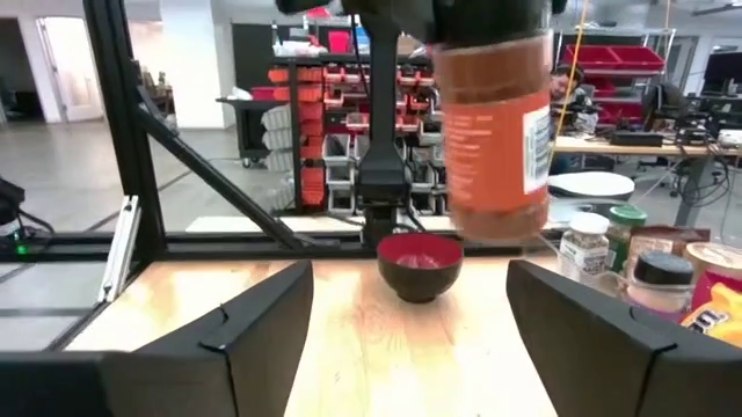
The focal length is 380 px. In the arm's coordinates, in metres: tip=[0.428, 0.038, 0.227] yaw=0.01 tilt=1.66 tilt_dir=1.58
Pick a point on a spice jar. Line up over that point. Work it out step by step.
Spice jar: at (493, 127)
Going straight down, the gripper lands: below the picture
Error right in the picture ≈ 0.035 m
Error up in the picture ≈ 0.048 m
Picture right, in the arm's axes = (cos(yaw), sin(yaw)) = (cos(0.01), sin(0.01)) = (1.000, 0.010)
Picture up, in the arm's axes = (-sin(yaw), cos(yaw)) = (-0.010, 1.000)
Move = error right × picture right + error up × picture up = 0.035 × (1.000, 0.010) + 0.048 × (-0.010, 1.000) = (0.035, 0.048) m
Target = tip + move = (0.428, 0.038) + (0.035, 0.048) = (0.463, 0.086) m
Distance to move = √(0.035² + 0.048²) = 0.059 m
Lined up before the move (within 0.02 m)? 0.059 ≥ 0.02, so no
